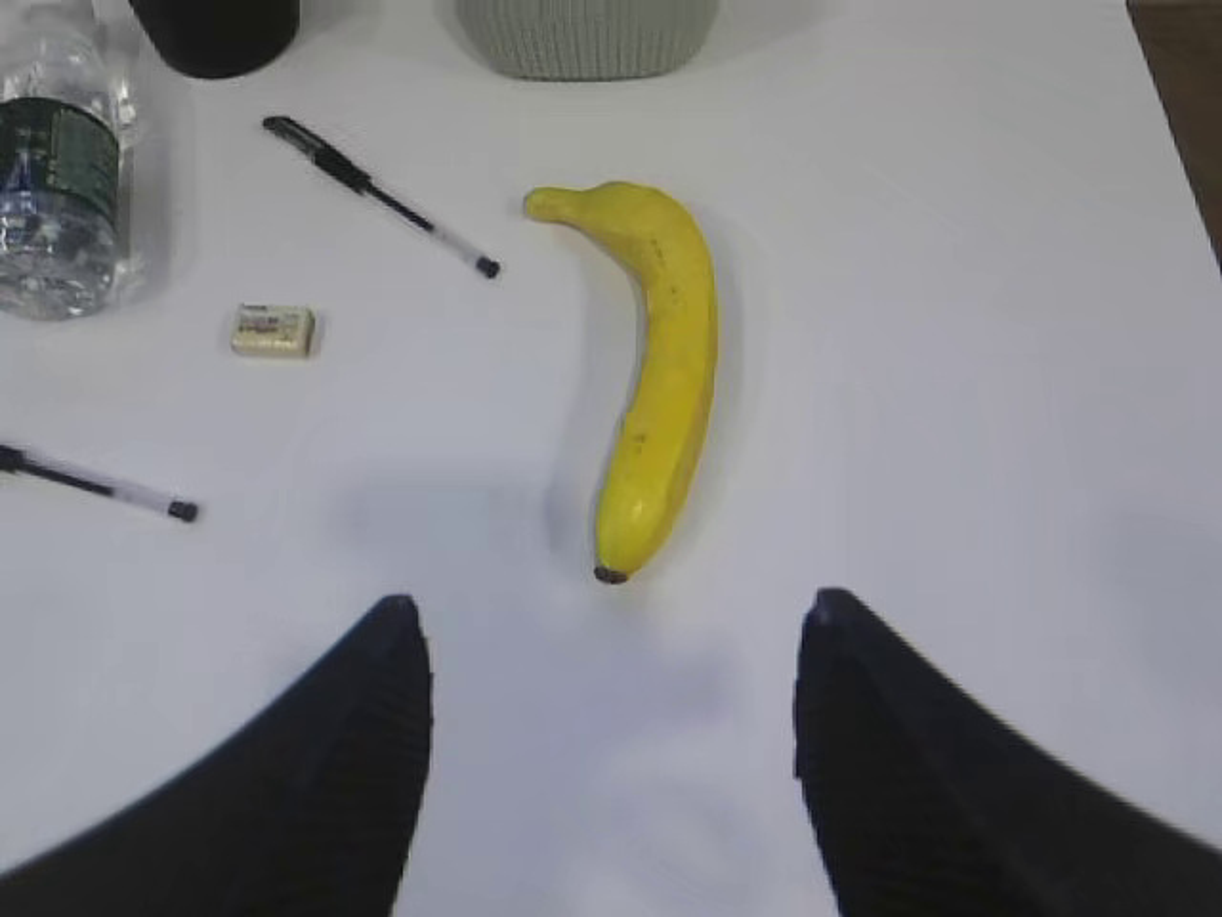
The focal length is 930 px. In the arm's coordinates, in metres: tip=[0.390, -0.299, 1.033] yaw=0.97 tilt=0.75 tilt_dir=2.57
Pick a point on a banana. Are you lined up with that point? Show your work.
Banana: pixel (634, 220)
Going straight down, the gripper lands at: (610, 700)
Gap right in the picture ≈ 0.013 m
Gap up in the picture ≈ 0.205 m
Picture right, in the arm's axes = (cos(yaw), sin(yaw)) = (cos(0.97), sin(0.97)) = (0.565, 0.825)
Picture up, in the arm's axes = (-sin(yaw), cos(yaw)) = (-0.825, 0.565)
Move = gap right * picture right + gap up * picture up = 0.013 * (0.565, 0.825) + 0.205 * (-0.825, 0.565) = (-0.162, 0.127) m
Target = tip + move = (0.390, -0.299) + (-0.162, 0.127) = (0.228, -0.172) m
Distance to move = sqrt((-0.162)^2 + 0.127^2) = 0.206 m
Lined up (within 0.02 m)? 0.206 >= 0.02, so no
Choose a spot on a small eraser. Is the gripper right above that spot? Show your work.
Small eraser: pixel (264, 329)
Going straight down, the gripper lands at: (610, 700)
Gap right in the picture ≈ -0.154 m
Gap up in the picture ≈ 0.163 m
Picture right, in the arm's axes = (cos(yaw), sin(yaw)) = (cos(0.97), sin(0.97)) = (0.565, 0.825)
Picture up, in the arm's axes = (-sin(yaw), cos(yaw)) = (-0.825, 0.565)
Move = gap right * picture right + gap up * picture up = -0.154 * (0.565, 0.825) + 0.163 * (-0.825, 0.565) = (-0.221, -0.035) m
Target = tip + move = (0.390, -0.299) + (-0.221, -0.035) = (0.169, -0.334) m
Distance to move = sqrt((-0.221)^2 + (-0.035)^2) = 0.224 m
Lined up (within 0.02 m)? 0.224 >= 0.02, so no
